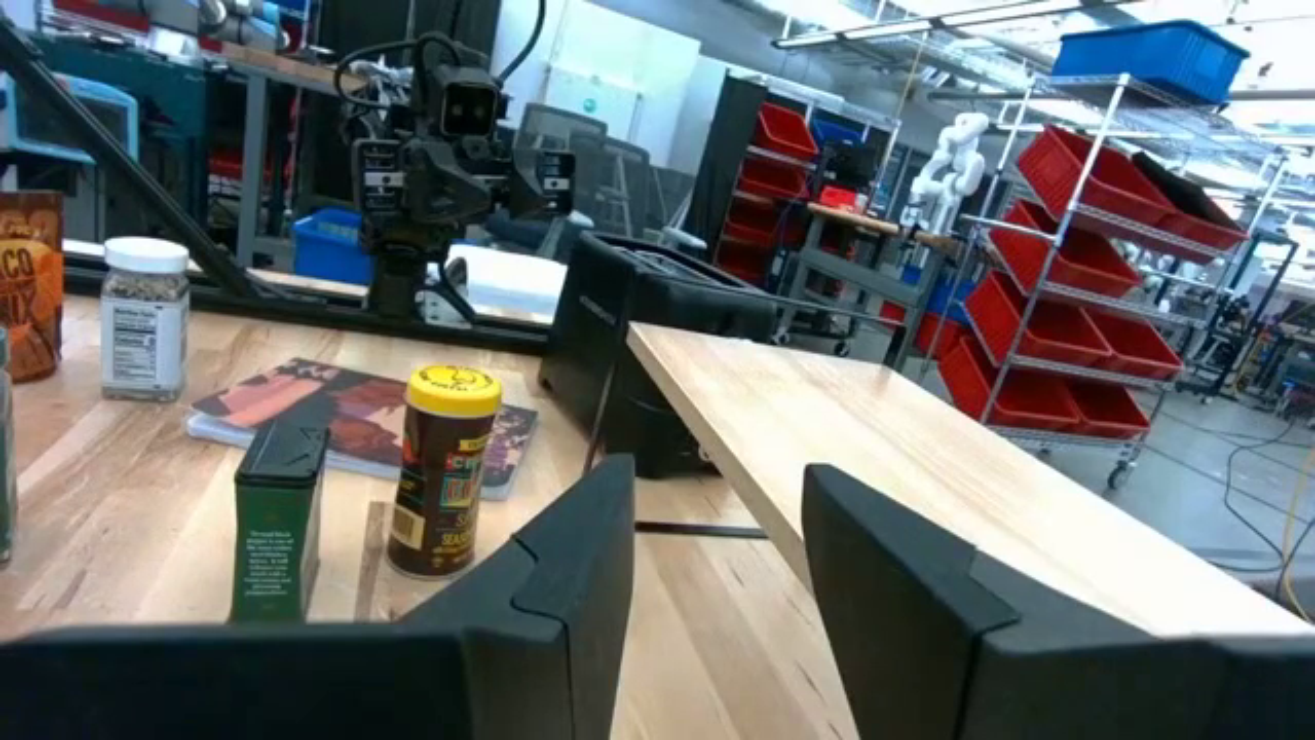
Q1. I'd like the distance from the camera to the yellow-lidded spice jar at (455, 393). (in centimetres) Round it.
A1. Around 33 centimetres.

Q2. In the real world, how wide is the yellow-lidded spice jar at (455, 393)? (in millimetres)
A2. Best guess: 40 millimetres.

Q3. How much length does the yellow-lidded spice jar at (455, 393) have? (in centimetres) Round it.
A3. I'd guess 12 centimetres.

